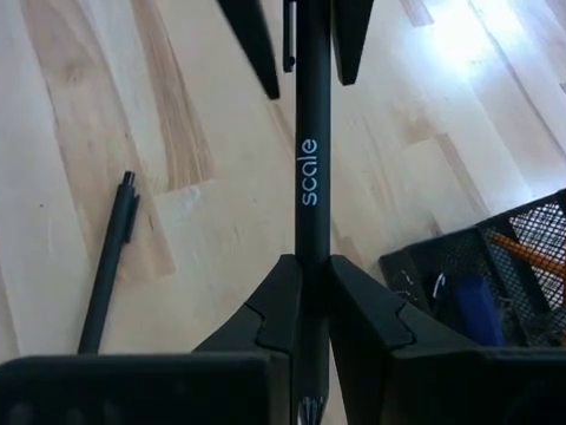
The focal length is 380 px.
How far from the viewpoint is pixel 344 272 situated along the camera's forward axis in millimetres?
93

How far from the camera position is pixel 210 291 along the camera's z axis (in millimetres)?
225

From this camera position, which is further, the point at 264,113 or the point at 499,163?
the point at 499,163

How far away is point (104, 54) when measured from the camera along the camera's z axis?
10.16 inches

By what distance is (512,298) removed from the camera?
0.232 m

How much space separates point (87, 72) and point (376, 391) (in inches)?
10.51

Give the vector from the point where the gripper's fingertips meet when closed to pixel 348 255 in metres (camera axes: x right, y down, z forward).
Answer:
(0.031, 0.010, 0.138)

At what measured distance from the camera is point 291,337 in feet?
0.206

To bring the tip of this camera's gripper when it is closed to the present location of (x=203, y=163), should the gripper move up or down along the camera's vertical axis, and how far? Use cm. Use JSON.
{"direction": "up", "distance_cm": 5.0}

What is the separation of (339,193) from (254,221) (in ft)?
0.202

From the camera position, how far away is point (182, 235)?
0.231 meters

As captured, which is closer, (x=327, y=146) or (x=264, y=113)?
(x=327, y=146)

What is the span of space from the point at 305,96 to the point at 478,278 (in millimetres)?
188

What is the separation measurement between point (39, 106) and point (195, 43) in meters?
0.112

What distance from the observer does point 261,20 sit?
4.08 inches

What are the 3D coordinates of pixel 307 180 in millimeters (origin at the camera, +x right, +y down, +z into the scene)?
(6, -9, 103)

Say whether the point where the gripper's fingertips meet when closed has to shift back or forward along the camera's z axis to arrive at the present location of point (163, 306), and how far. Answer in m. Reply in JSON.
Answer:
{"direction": "forward", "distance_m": 0.108}

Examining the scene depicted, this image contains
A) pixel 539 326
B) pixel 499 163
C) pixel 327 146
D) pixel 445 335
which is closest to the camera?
pixel 445 335

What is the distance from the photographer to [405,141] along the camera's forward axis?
28.2 centimetres

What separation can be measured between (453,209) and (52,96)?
280mm

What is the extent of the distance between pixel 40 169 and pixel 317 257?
202mm

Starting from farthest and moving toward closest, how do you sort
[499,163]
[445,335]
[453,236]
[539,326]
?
[499,163], [453,236], [539,326], [445,335]

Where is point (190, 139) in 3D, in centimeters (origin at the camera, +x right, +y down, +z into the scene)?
(-6.1, -4.8, 25.1)

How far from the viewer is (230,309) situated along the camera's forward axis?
224mm

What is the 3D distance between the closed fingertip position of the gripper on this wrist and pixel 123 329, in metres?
0.148

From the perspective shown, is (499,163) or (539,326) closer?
(539,326)

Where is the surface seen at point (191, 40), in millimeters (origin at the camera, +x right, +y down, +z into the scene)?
(-66, -124, 275)
